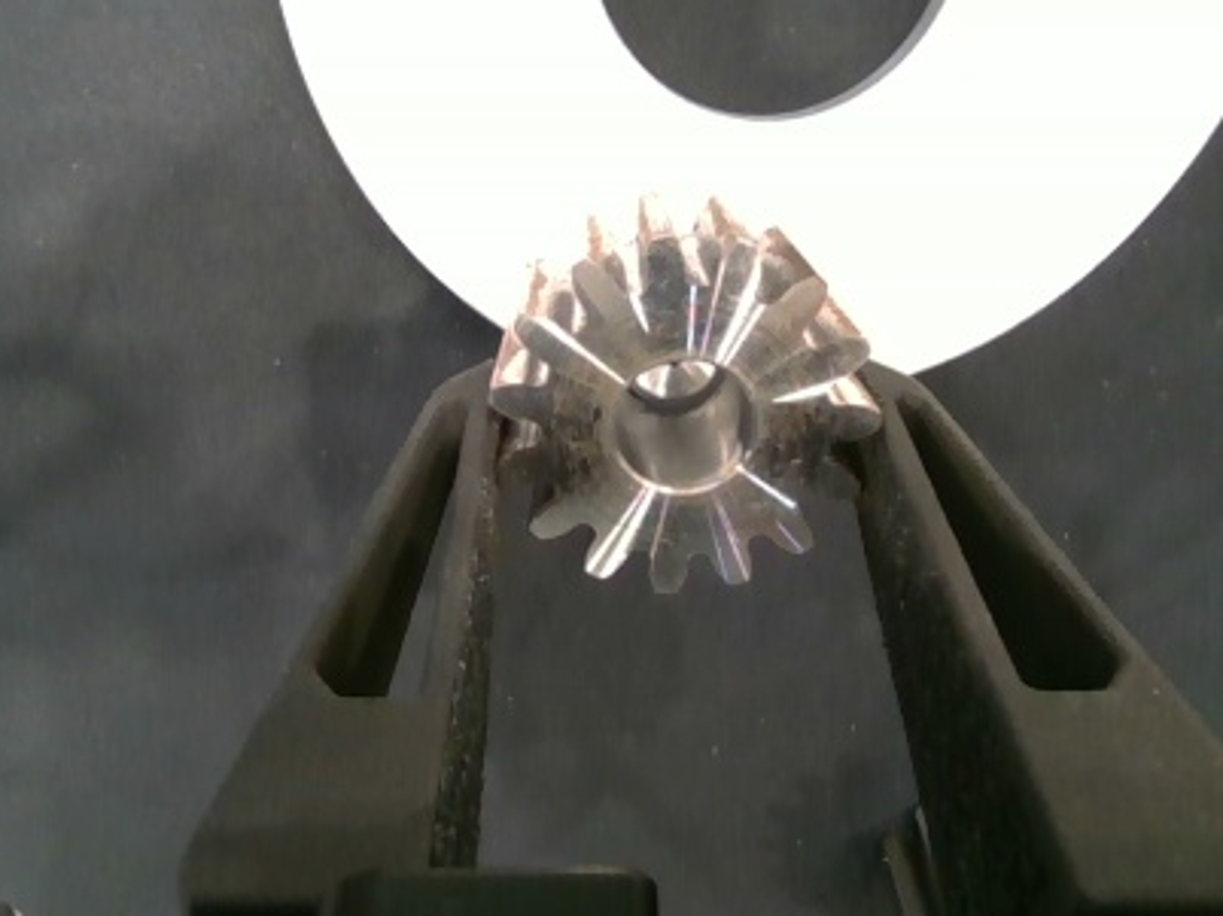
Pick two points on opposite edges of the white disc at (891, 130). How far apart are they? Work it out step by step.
Physical size ≈ 12.9 cm
Endpoints: (327, 130), (1212, 130)
Size in pixels = 1212 - 327 = 885 px
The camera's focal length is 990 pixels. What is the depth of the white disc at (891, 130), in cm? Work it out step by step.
Distance = focal length · physical size / size in pixels = 990 · 12.9 / 885 = 14.4 cm
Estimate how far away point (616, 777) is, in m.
0.201
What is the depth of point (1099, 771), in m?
0.069
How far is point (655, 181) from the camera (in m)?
0.149
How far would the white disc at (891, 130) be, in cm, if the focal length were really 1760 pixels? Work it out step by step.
Distance = focal length · physical size / size in pixels = 1760 · 12.9 / 885 = 25.7 cm
